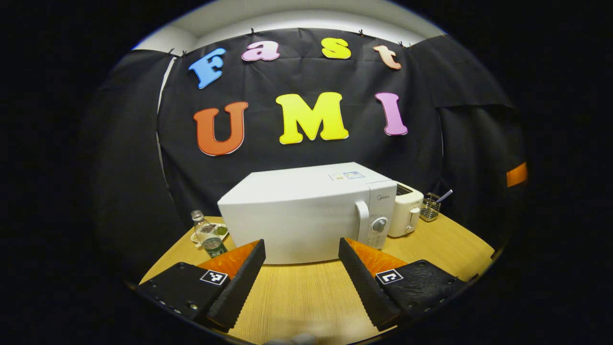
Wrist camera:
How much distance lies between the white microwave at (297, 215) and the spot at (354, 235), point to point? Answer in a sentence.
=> The straight-line distance between the white microwave at (297, 215) and the spot at (354, 235) is 0.144 meters.
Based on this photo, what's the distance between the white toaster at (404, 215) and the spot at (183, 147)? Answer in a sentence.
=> The direct distance between the white toaster at (404, 215) and the spot at (183, 147) works out to 0.985 meters.
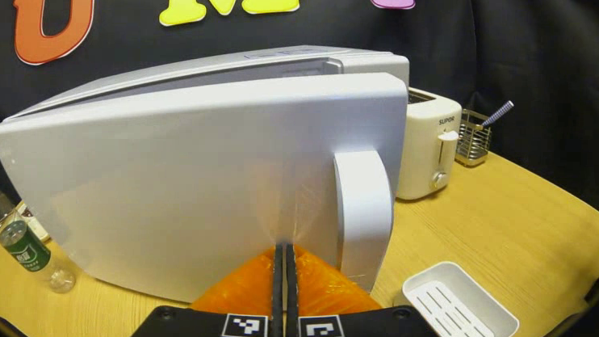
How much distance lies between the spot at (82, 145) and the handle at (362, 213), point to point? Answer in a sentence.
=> The straight-line distance between the spot at (82, 145) and the handle at (362, 213) is 0.149 meters.
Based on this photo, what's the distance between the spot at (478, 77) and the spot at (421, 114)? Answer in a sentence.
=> The direct distance between the spot at (478, 77) and the spot at (421, 114) works out to 0.720 meters.
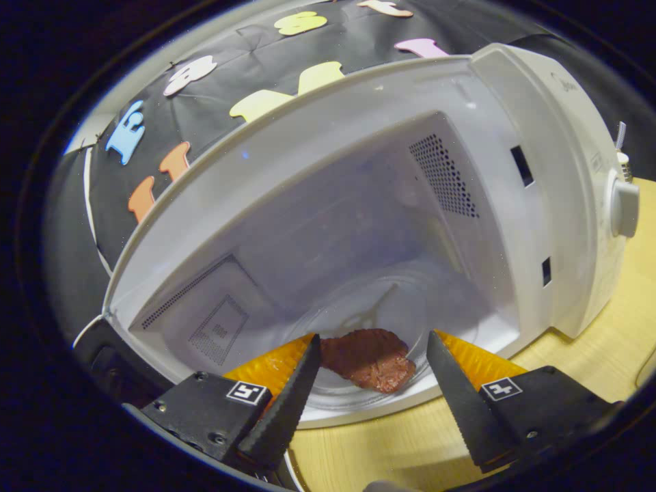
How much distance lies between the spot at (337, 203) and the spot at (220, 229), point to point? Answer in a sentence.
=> The straight-line distance between the spot at (337, 203) and the spot at (220, 229) is 0.392 meters.
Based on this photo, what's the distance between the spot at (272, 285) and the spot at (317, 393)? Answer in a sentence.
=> The direct distance between the spot at (272, 285) and the spot at (317, 393) works out to 0.289 meters.
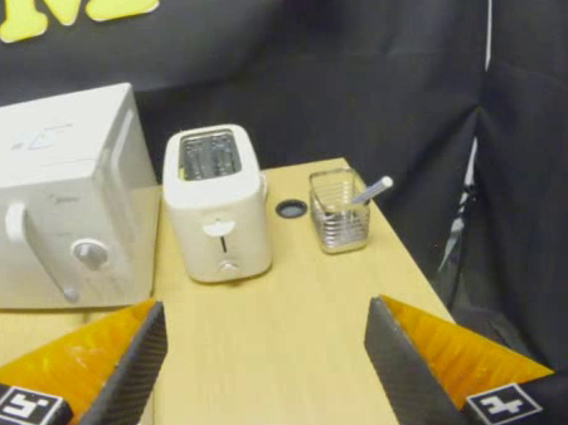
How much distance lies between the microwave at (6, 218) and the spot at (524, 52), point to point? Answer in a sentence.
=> The straight-line distance between the microwave at (6, 218) and the spot at (524, 52) is 0.981 meters.
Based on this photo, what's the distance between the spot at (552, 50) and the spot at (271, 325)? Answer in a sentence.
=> The direct distance between the spot at (552, 50) and the spot at (271, 325) works out to 0.775 meters.
